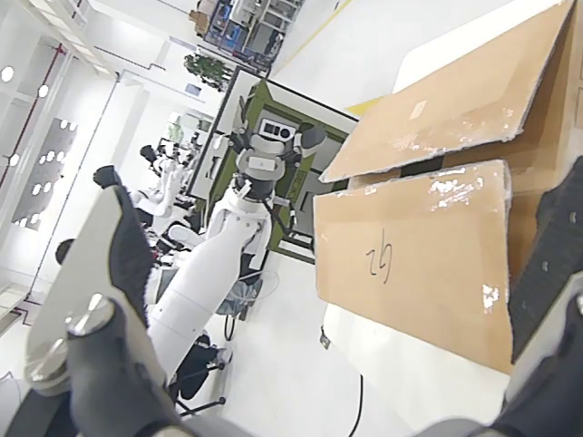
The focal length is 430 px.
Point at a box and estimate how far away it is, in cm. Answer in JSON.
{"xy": [422, 247], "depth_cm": 32.7}
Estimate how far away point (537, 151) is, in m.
0.269
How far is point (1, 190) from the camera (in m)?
5.914
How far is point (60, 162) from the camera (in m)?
6.096
